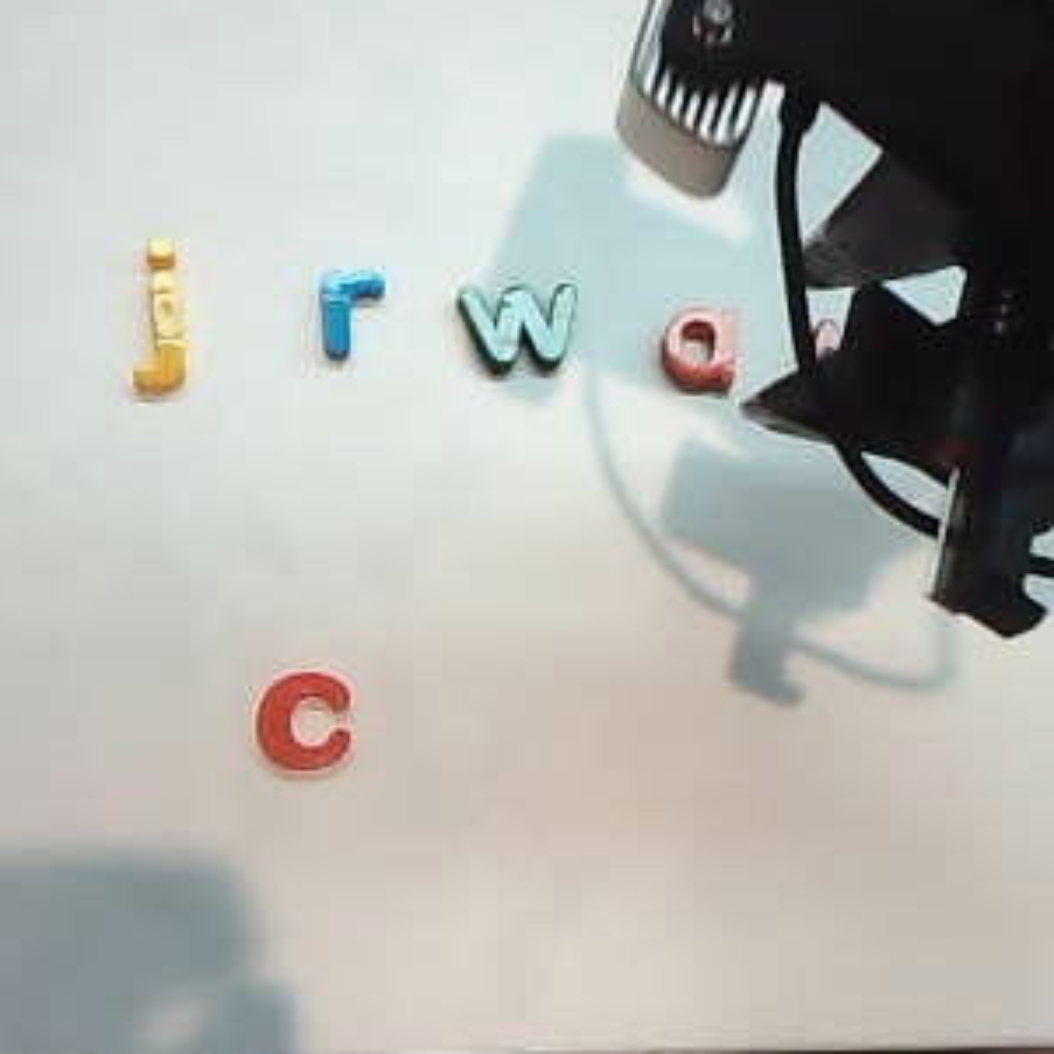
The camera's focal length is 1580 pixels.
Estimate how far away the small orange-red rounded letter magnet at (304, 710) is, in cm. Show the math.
Actual size: about 2.4 cm
Endpoints: (304, 674), (304, 772)
Apparent size = 772 - 674 = 98 px
Depth = focal length * actual size / apparent size = 1580 * 2.4 / 98 = 38.7 cm
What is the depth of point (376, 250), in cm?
44.3
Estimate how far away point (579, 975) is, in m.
0.397
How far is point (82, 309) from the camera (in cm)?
41.7
